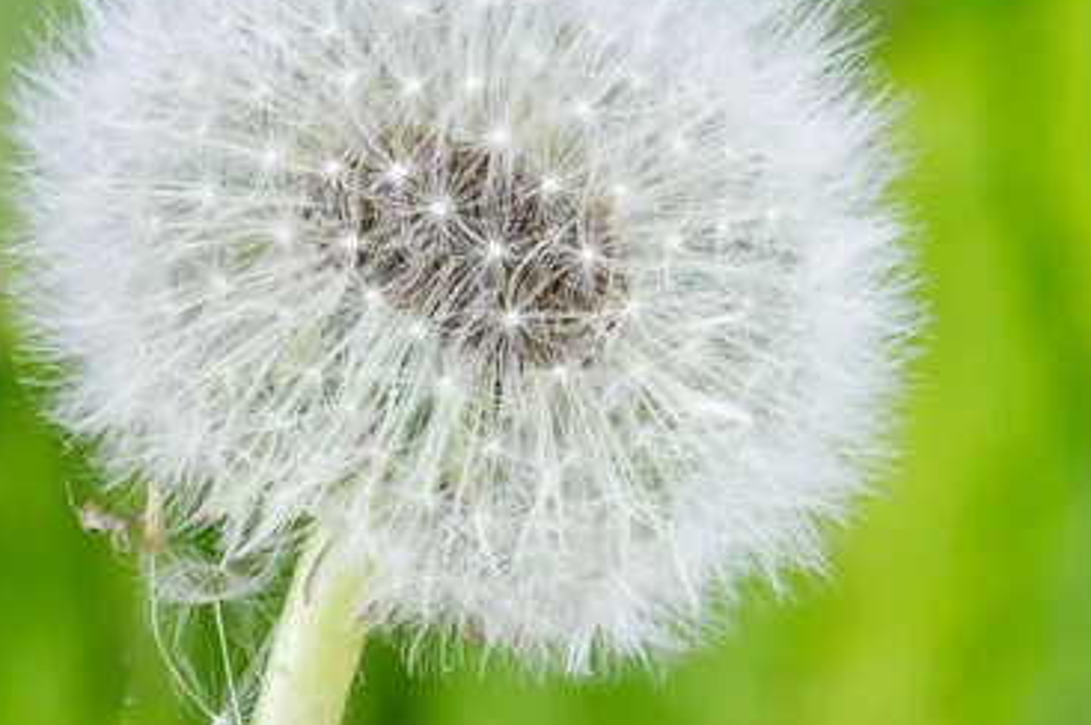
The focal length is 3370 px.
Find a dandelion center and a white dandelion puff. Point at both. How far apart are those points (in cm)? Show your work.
Dandelion center: at (474, 245), depth ≈ 15.2 cm
White dandelion puff: at (471, 245), depth ≈ 15.2 cm
Gap across the image ≈ 0.0 cm
Depth gap = 15.2 - 15.2 = 0.0 cm
Total distance = √(gap across the image² + depth gap²) = √(0.0² + 0.0²) = 0.0 cm
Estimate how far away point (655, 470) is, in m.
0.16
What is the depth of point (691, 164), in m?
0.16
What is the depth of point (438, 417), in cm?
15.4
